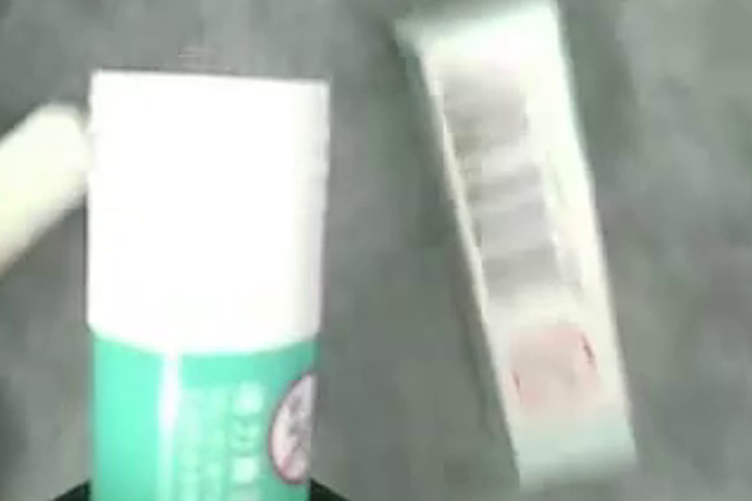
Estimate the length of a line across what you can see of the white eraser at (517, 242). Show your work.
Real size ~ 1.7 cm
Endpoints: (464, 256), (597, 222)
Apparent size = sqrt((597 - 464)**2 + (256 - 222)**2) = 137 px
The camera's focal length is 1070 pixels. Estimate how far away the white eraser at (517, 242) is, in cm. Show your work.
Distance = focal length * real size / apparent size = 1070 * 1.7 / 137 = 13.3 cm
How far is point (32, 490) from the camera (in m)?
0.154
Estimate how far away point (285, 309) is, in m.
0.098
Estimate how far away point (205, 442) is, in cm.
10.0
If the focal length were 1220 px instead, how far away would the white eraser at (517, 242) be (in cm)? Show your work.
Distance = focal length * real size / apparent size = 1220 * 1.7 / 137 = 15.1 cm
